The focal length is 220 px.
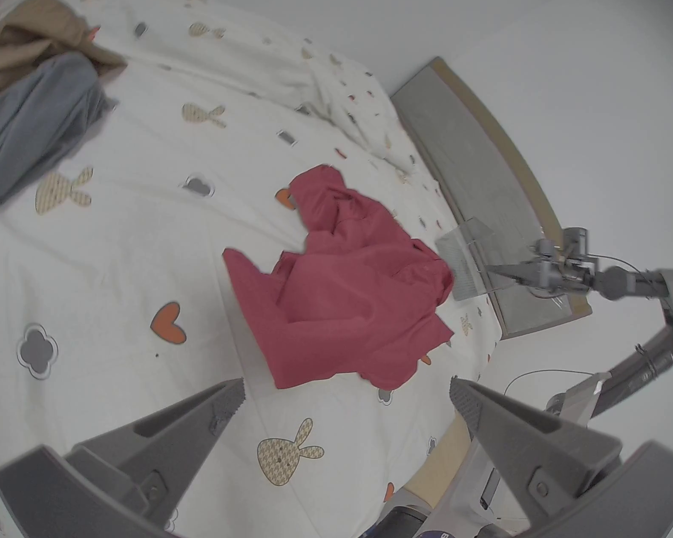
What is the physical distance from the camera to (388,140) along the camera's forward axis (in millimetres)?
610

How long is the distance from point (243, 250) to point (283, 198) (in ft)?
0.40

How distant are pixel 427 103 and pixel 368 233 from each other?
3.802 feet

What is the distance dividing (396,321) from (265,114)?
478 mm

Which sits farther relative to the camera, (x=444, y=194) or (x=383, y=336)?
(x=444, y=194)

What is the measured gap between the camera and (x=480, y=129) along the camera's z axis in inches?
32.14

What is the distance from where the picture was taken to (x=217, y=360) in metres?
0.20

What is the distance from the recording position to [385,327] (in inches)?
8.27

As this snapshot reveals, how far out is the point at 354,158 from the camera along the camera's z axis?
0.55 m

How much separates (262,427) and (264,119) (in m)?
0.53

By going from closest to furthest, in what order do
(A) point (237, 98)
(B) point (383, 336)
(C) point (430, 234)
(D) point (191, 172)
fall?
(B) point (383, 336) → (D) point (191, 172) → (A) point (237, 98) → (C) point (430, 234)

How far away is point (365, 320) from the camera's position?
0.20m

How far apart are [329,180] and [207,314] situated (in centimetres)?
25.6

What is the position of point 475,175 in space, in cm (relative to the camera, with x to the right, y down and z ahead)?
(64.2, -43.7, 87.6)

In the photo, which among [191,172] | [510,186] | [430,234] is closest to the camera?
[191,172]

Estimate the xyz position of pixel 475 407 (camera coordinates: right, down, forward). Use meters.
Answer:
(0.054, 0.054, 0.068)

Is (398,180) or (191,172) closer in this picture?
(191,172)

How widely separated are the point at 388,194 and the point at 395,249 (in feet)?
0.95

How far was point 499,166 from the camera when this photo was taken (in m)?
0.79

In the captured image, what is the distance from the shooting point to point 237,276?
0.20 meters

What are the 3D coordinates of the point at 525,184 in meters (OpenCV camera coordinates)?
(0.820, -0.375, 0.739)

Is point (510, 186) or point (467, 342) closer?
point (467, 342)

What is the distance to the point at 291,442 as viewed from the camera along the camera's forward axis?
0.21m
